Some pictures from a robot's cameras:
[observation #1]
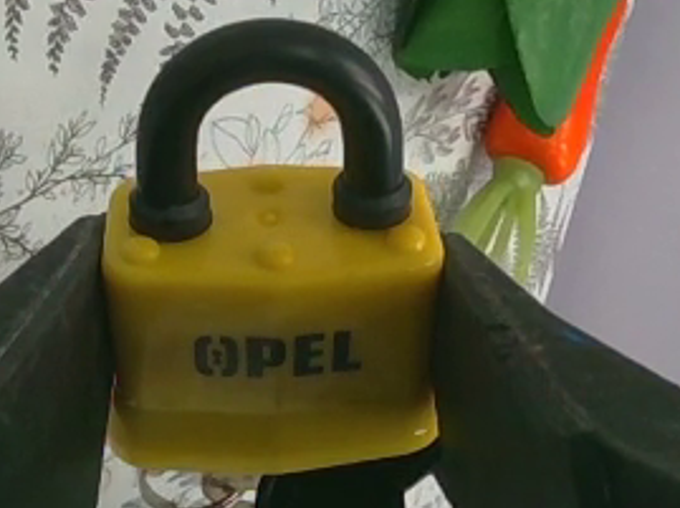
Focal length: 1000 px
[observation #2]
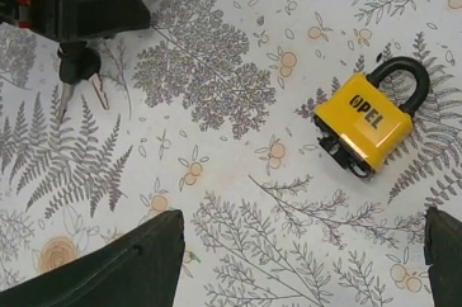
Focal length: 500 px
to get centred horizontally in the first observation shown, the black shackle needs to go right.
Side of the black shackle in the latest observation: right.
